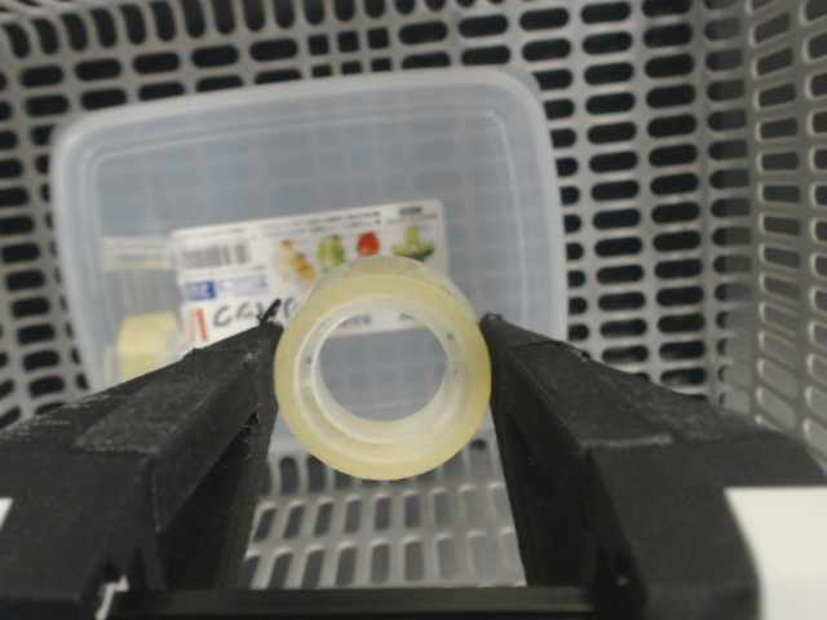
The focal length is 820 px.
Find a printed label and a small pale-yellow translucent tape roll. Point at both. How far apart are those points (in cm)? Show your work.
Printed label: pixel (234, 268), depth ≈ 33.9 cm
Small pale-yellow translucent tape roll: pixel (359, 446), depth ≈ 16.1 cm
Difference across the image ≈ 7.4 cm
Depth difference = 33.9 − 16.1 = 17.8 cm
Straight-line distance = √(difference across the image² + depth difference²) = √(7.4² + 17.8²) = 19.3 cm
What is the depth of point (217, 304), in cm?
34.2
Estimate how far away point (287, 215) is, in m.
0.335
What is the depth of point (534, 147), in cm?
32.8
